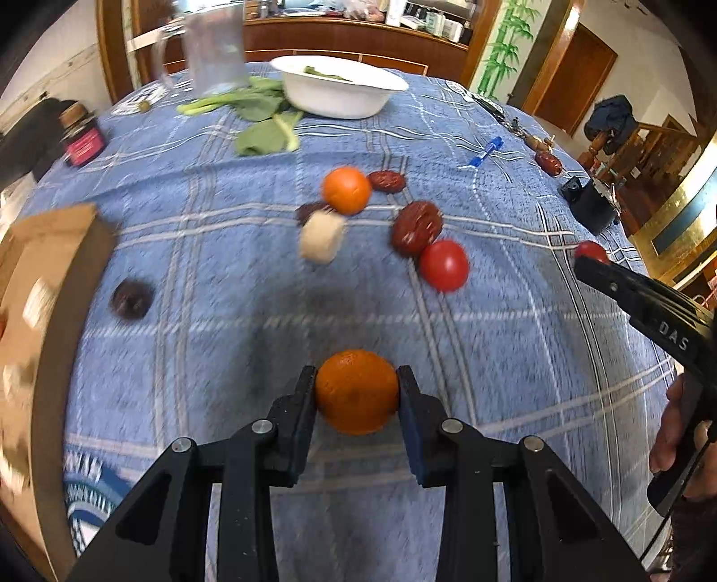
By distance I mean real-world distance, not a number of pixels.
Measure the straight-line distance from the spot at pixel [357, 391] to the spot at pixel [374, 391]. Tell me briefly.
=> Around 6 millimeters.
What depth would a depth sensor at the camera report for the spot at pixel [357, 391]? Tell me briefly.
=> Roughly 96 millimeters.
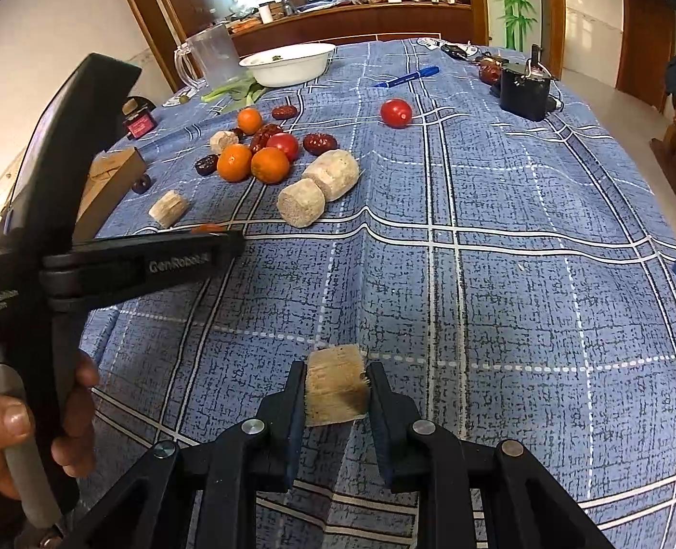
Measure the straight-line distance from the spot at pixel [424, 151] to the spot at pixel [395, 516]. Tell me briefly.
=> Around 253 millimeters.
What depth would a depth sensor at the camera report for the spot at pixel [261, 219]? Tell me briefly.
=> Roughly 215 millimeters.
